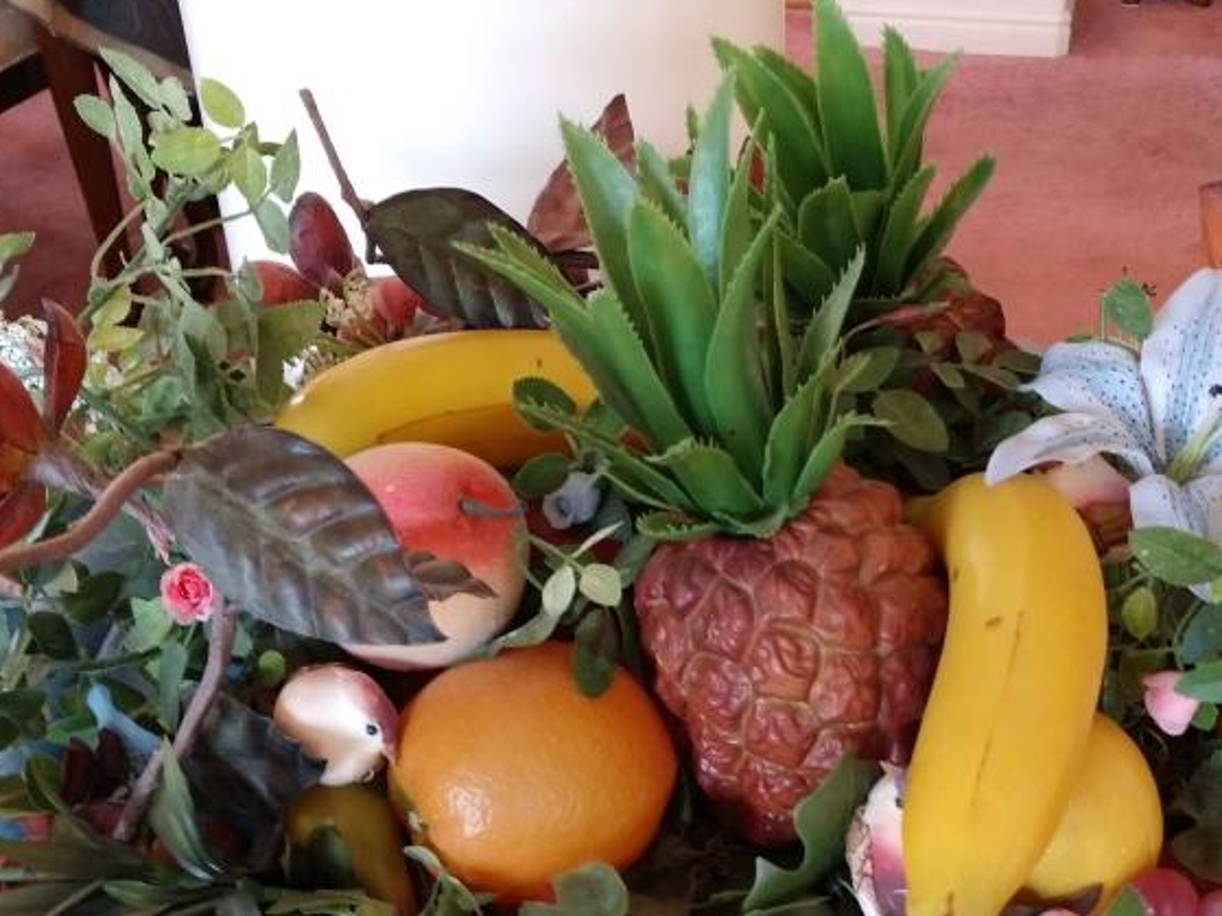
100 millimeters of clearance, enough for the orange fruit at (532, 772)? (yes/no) Yes
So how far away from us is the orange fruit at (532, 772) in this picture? About 711 millimeters
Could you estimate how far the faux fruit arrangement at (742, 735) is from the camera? About 721 millimeters
